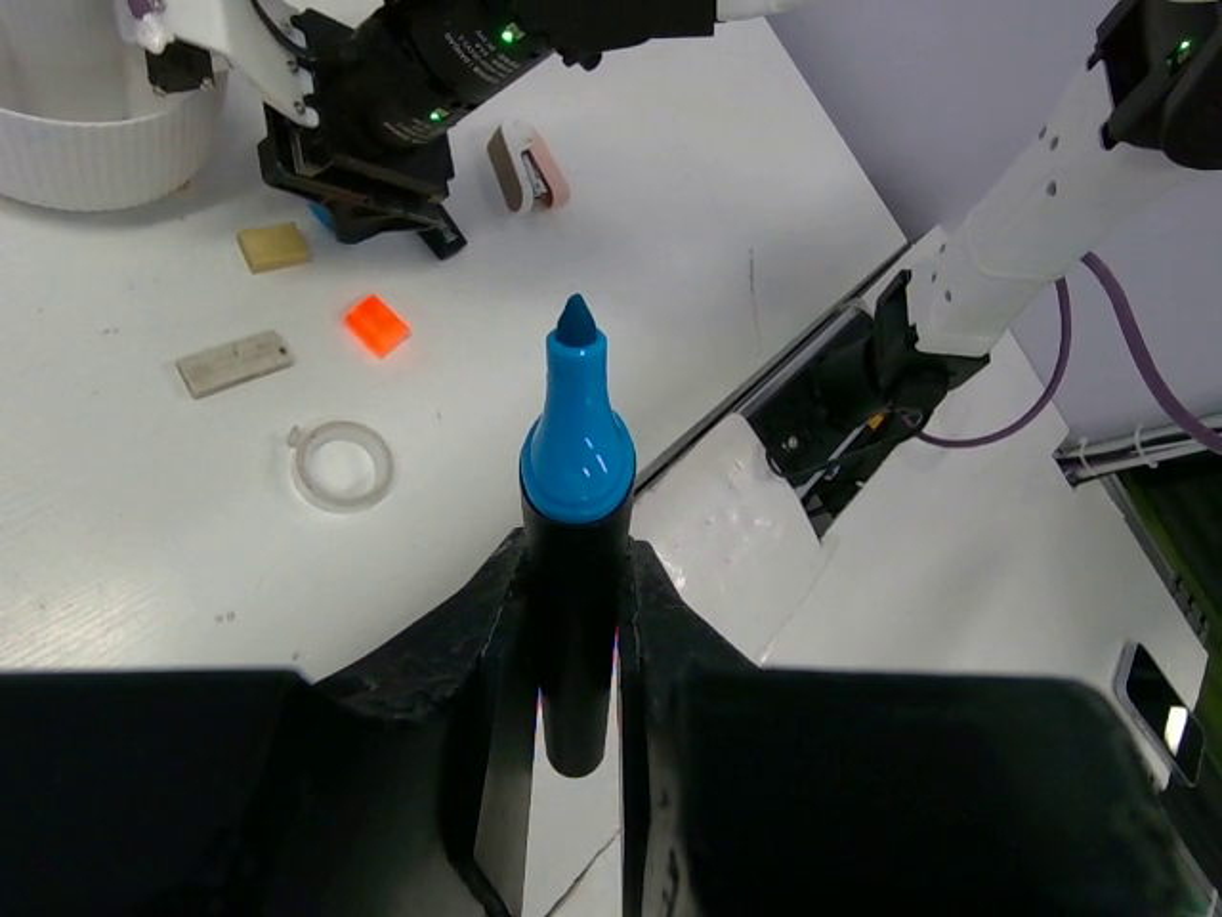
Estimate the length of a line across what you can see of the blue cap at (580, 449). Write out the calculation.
Real size ~ 2.7 cm
Edge pixels: (565, 522), (606, 337)
Size in pixels = sqrt((606 - 565)**2 + (522 - 337)**2) = 189 px
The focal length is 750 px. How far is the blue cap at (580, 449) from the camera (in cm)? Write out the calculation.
Depth = focal length * real size / size in pixels = 750 * 2.7 / 189 = 10.7 cm
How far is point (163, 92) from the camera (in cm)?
30.7
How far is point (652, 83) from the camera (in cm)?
63.9
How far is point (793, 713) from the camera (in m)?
0.033
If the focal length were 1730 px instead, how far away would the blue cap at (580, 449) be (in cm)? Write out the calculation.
Depth = focal length * real size / size in pixels = 1730 * 2.7 / 189 = 24.7 cm
